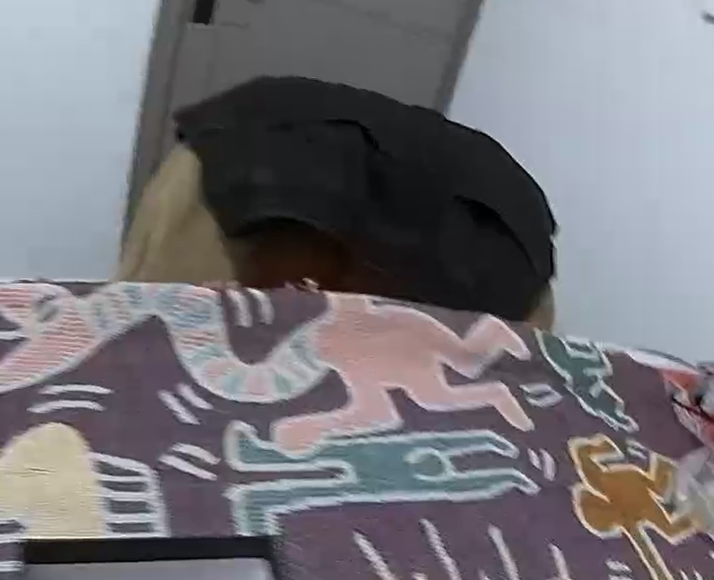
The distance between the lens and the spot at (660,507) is 442mm.
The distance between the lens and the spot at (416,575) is 308mm.
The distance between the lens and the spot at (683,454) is 539mm.
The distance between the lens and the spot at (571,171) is 1377mm.
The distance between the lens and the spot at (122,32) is 1390mm.
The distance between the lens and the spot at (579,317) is 1319mm.
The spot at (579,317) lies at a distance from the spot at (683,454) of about 805mm.
